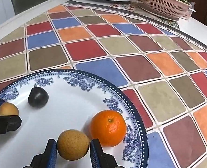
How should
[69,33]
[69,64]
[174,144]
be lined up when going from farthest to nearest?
[69,33] → [69,64] → [174,144]

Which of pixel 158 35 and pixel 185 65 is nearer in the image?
pixel 185 65

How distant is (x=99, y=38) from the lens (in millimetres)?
313

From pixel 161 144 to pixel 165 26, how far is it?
43.0 centimetres

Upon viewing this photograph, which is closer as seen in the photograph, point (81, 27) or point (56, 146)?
point (56, 146)

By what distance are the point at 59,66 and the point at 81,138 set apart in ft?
0.53

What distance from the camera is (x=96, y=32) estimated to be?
332mm

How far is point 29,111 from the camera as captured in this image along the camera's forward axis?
6.45 inches

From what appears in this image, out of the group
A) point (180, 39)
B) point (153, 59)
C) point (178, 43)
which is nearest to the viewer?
point (153, 59)

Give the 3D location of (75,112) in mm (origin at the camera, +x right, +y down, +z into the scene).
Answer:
(-34, 36, 173)

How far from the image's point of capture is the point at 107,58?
0.862 feet

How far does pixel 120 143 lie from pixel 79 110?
6.6 cm

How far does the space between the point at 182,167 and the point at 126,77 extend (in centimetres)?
16.0

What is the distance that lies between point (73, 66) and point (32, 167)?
19.0cm

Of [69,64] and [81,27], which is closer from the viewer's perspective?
[69,64]

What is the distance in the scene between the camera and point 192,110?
0.21 metres

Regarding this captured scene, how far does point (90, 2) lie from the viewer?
0.54 metres

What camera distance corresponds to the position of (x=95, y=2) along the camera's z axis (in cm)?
53.6

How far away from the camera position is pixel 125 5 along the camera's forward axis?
554 millimetres

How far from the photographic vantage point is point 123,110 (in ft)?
0.57

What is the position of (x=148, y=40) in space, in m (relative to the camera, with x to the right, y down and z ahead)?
(0.116, -0.109, 0.337)

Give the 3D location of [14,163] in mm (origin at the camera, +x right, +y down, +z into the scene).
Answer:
(-95, 87, 116)

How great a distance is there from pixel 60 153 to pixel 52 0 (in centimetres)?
66.5
